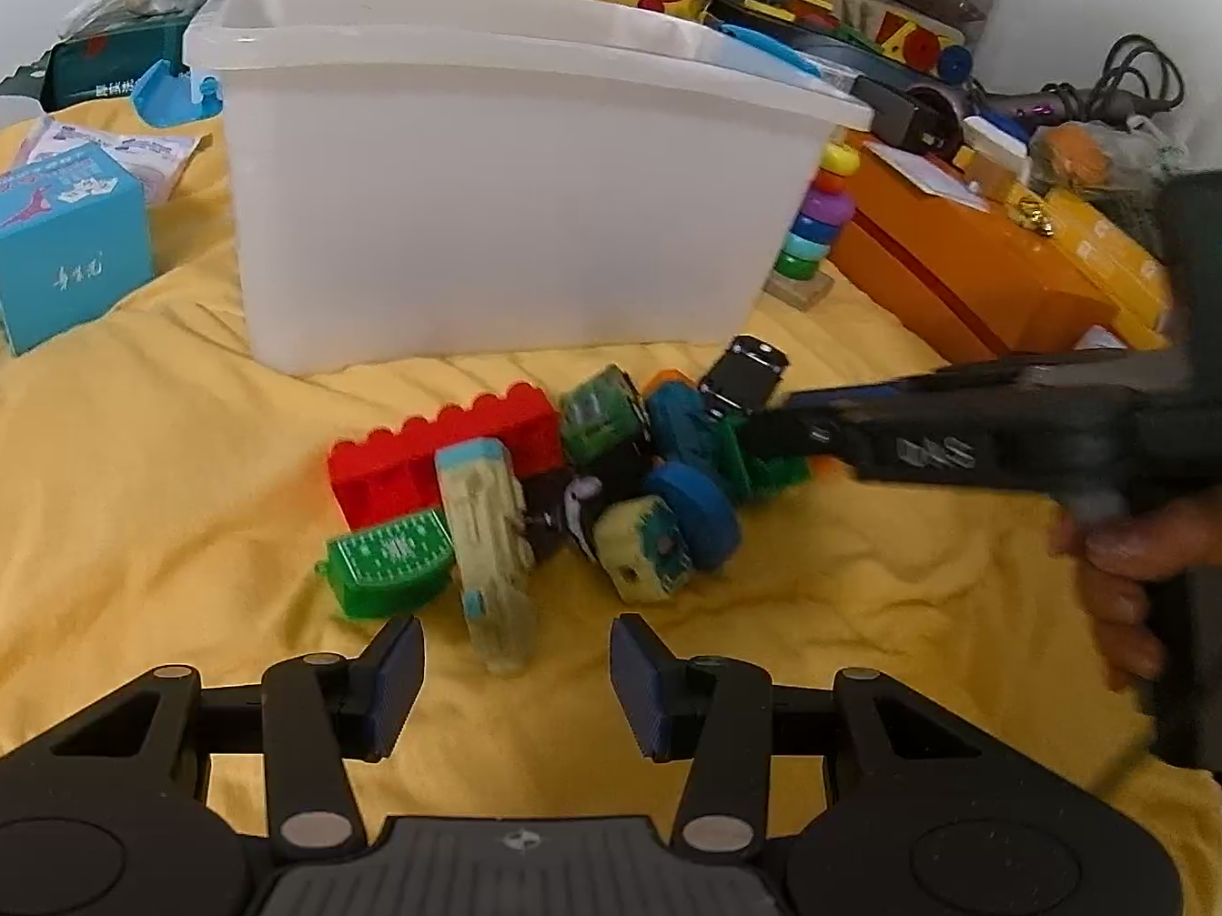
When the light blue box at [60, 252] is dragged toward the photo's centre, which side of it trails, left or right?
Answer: left
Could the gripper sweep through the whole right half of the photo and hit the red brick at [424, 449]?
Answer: no
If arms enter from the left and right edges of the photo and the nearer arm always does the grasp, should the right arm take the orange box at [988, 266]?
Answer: yes
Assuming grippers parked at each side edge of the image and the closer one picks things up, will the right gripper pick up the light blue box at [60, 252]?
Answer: no
